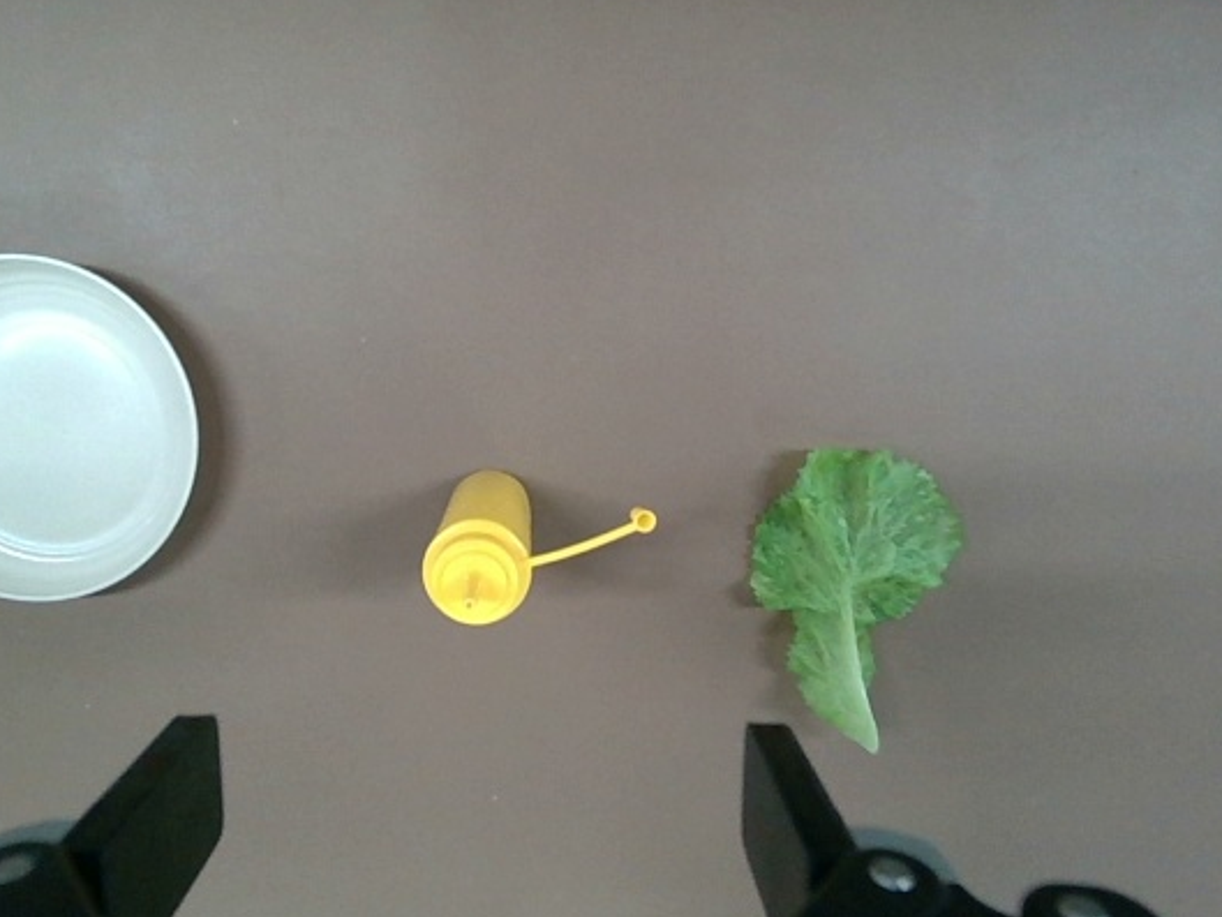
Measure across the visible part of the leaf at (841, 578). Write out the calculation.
Physical size ≈ 14.7 cm
Endpoints: (797, 687), (892, 454)
Size in the image = √((892 − 797)² + (687 − 454)²) = 252 px
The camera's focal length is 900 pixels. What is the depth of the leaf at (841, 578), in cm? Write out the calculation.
Distance = focal length × physical size ÷ size in the image = 900 × 14.7 ÷ 252 = 52.5 cm
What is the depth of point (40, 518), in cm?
52.9
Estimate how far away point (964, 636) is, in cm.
53.8
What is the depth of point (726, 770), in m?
0.552
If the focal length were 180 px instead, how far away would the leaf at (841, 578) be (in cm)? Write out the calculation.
Distance = focal length × physical size ÷ size in the image = 180 × 14.7 ÷ 252 = 10.5 cm
